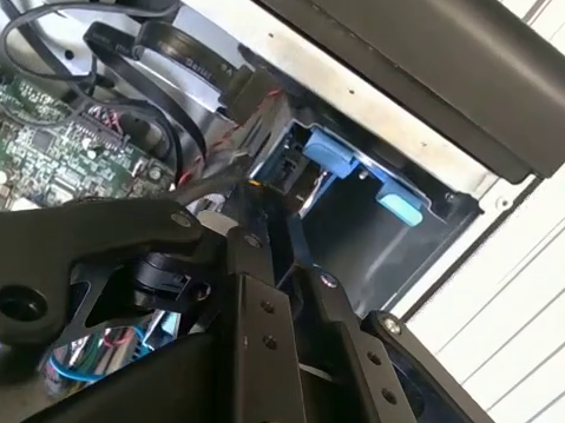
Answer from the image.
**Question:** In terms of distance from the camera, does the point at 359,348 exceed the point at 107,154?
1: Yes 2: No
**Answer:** 2

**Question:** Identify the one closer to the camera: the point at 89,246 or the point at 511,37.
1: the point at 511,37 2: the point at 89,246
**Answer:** 2

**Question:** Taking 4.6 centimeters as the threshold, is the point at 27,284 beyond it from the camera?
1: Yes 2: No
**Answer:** 1

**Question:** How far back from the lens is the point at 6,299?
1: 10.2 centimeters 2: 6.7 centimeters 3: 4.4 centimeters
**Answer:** 2

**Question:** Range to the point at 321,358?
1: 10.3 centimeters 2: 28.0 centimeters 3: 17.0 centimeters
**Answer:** 1

